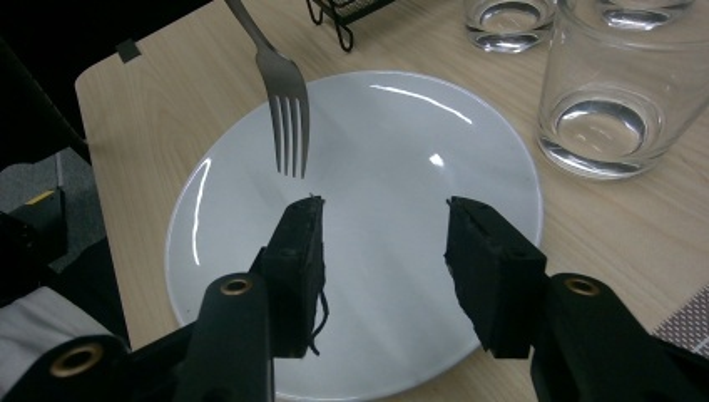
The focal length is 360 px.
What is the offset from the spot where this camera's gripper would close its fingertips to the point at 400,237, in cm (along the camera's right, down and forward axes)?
(1.6, 1.3, 8.2)

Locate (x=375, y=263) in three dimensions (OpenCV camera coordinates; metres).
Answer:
(0.011, 0.033, 0.189)

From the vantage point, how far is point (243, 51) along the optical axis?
34.7 cm

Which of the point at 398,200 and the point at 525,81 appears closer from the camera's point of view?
the point at 398,200

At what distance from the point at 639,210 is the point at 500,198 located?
68 mm

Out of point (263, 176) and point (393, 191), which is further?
point (263, 176)

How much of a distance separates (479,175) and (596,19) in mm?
103

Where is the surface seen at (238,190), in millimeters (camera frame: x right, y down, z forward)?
(-74, -7, 233)

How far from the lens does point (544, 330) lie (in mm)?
67

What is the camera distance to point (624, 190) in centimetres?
18.7

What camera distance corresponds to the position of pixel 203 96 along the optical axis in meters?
0.320

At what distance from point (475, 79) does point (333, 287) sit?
17.6 centimetres

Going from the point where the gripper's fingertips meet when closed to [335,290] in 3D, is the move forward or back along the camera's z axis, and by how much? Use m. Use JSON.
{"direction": "forward", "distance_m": 0.073}

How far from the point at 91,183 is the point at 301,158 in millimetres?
1434

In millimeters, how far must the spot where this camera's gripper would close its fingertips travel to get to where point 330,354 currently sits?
82

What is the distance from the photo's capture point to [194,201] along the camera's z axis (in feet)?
0.730

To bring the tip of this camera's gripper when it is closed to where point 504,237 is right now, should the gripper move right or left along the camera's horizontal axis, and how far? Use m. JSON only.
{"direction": "right", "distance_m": 0.022}

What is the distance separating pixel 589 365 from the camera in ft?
0.161

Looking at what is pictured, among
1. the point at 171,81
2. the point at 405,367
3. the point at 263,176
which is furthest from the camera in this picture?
the point at 171,81

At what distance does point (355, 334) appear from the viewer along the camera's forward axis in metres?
0.169

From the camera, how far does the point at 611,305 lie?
0.199ft

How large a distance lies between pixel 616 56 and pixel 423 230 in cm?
11.3

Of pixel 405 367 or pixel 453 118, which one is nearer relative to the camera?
pixel 405 367

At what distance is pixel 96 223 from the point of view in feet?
3.818

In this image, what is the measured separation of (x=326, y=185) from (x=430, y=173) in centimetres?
6.3

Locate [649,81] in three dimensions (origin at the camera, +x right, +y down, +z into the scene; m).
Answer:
(0.125, -0.050, 0.152)

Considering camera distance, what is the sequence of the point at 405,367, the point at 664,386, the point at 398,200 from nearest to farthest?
the point at 664,386, the point at 405,367, the point at 398,200
